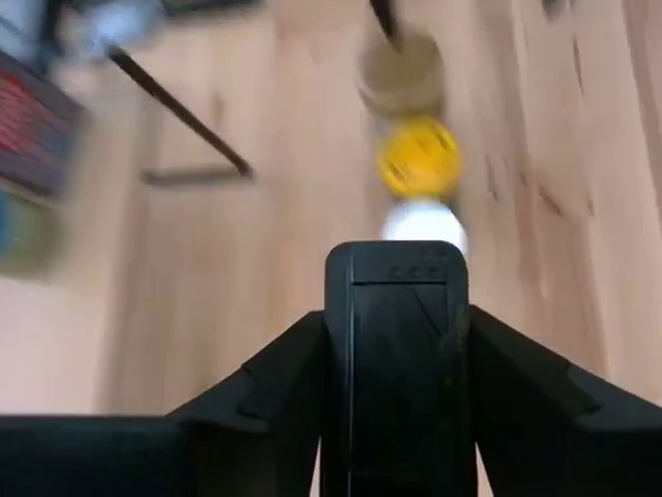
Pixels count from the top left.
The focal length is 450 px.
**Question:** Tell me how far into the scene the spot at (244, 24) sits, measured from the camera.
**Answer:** 479 mm

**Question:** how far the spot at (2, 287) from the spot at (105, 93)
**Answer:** 234 mm

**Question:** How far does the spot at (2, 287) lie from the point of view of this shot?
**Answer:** 479 mm

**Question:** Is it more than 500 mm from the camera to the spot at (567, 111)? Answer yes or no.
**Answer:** no

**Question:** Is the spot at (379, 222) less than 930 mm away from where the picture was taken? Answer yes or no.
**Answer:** yes

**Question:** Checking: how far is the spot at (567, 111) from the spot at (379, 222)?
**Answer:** 182 mm

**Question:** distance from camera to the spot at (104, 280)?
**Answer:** 444 mm

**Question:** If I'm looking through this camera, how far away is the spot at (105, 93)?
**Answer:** 508 mm

